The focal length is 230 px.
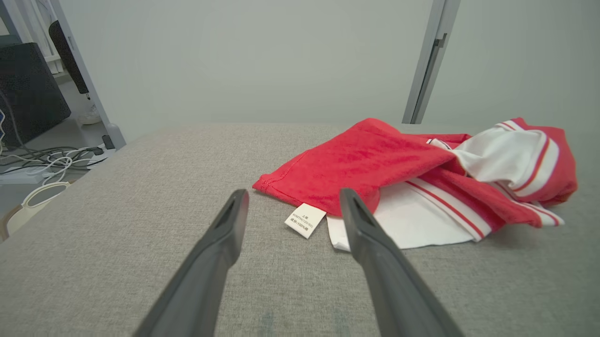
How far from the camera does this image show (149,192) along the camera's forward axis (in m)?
0.260

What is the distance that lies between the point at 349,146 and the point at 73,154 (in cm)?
130.2

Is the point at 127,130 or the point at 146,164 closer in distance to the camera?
the point at 146,164

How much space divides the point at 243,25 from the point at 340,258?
0.633 metres

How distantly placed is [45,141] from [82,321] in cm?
167.3

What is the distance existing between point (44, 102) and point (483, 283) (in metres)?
2.003

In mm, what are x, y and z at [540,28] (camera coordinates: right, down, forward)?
(630, -399, 549)

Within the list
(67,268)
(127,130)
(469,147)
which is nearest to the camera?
(67,268)

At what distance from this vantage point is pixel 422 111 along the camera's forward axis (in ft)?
2.314

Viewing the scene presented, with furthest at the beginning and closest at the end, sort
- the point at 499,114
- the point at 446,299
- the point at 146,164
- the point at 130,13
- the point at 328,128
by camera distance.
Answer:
the point at 499,114, the point at 130,13, the point at 328,128, the point at 146,164, the point at 446,299

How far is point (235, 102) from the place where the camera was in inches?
27.53

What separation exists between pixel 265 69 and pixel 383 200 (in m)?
0.554

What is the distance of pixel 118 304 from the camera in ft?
0.527

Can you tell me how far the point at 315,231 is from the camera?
20.6 cm

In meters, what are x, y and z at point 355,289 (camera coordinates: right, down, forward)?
(0.041, 0.079, 0.166)

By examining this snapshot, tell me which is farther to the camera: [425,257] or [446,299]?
[425,257]

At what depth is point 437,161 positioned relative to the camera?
208mm

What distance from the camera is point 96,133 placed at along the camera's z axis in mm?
1278

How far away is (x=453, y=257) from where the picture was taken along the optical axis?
0.184 m

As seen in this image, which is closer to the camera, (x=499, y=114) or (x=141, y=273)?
(x=141, y=273)

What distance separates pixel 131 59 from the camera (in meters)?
0.633

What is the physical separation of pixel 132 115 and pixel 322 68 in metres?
0.625

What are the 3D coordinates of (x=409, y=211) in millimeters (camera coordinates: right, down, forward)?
(106, 29, 219)
